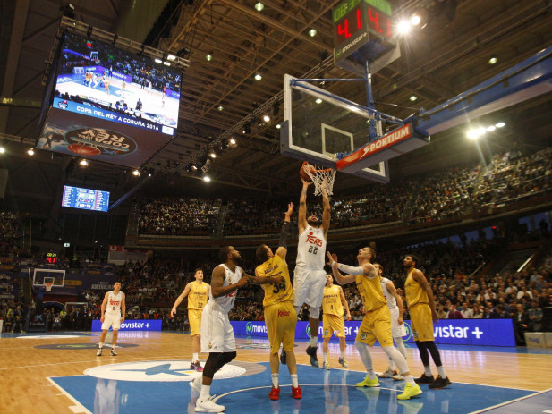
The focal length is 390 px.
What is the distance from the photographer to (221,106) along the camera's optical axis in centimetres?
1974

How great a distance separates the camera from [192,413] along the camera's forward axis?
430 centimetres

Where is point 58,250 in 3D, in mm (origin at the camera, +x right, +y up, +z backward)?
(-19602, -3954, -35170)

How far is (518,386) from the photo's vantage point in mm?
5550

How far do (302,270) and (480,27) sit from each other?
13.8 metres

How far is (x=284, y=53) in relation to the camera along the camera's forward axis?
1600 centimetres

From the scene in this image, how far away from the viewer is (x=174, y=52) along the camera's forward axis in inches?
635

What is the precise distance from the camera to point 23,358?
9.68 meters

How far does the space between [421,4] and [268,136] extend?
12.5m

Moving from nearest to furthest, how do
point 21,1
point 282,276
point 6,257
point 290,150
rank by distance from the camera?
1. point 282,276
2. point 290,150
3. point 21,1
4. point 6,257

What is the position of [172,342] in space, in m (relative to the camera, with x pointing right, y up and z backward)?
(-4.15, -5.40, -15.56)

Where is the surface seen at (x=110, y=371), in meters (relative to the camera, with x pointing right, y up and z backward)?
(-3.16, -3.14, -7.44)

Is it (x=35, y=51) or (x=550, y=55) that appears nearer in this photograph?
(x=550, y=55)

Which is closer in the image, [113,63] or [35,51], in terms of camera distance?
[113,63]

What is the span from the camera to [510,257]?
67.3ft

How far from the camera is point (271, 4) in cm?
1317

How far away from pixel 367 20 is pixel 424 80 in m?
10.0

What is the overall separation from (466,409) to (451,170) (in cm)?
2293

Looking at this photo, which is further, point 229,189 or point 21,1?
point 229,189

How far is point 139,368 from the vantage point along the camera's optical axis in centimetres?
788

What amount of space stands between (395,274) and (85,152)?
17.6m

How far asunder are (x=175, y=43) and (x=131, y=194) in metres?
21.6

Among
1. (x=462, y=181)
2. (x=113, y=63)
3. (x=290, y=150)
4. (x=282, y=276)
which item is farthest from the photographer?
(x=462, y=181)
